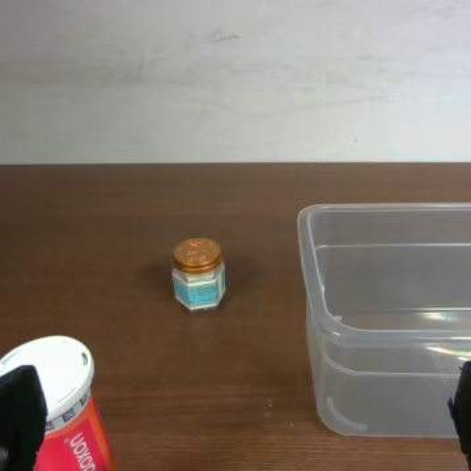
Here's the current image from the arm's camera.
**By how much should the gripper move forward to bring its tips level with the white cap at (56,353) in metres?**
0.056

**Gripper needs to go left or right to reach the white cap at (56,353)?**
left

**left/right distance from the fingertips to the gold-lidded Tiger Balm jar at (198,274)
Report lengths in metres. Use signs: + is right.**
-0.044

